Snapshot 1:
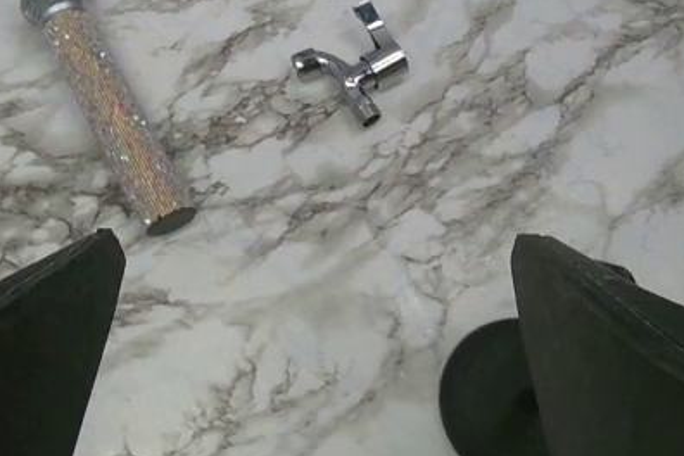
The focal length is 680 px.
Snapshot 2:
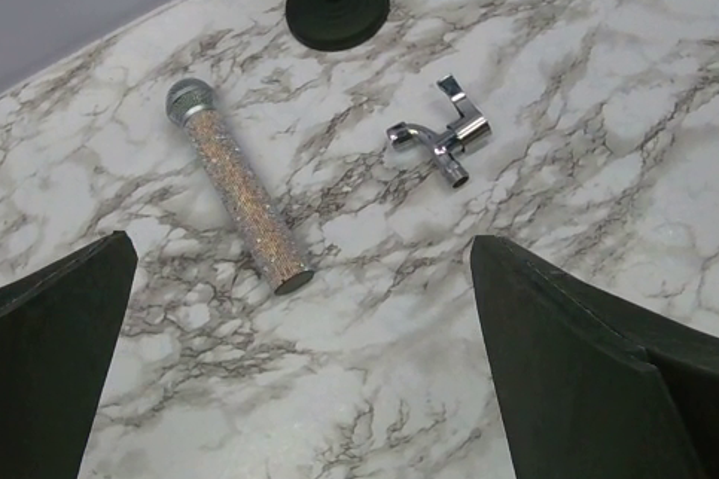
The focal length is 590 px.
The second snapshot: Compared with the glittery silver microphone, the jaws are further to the right in the image.
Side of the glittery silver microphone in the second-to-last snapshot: left.
